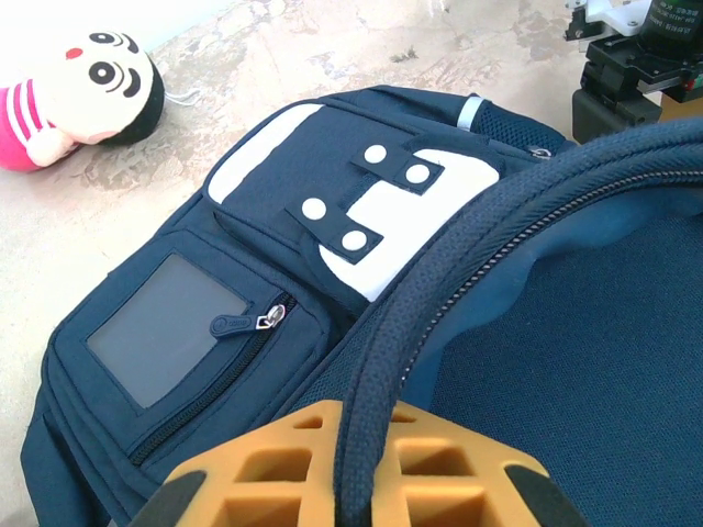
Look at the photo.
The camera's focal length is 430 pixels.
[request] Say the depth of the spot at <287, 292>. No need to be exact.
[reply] 24 cm
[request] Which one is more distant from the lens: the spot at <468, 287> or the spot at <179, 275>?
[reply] the spot at <179, 275>
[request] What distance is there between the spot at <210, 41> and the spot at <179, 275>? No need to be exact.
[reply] 39 cm
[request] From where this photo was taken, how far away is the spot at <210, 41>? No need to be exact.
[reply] 53 cm
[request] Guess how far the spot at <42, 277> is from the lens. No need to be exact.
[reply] 37 cm
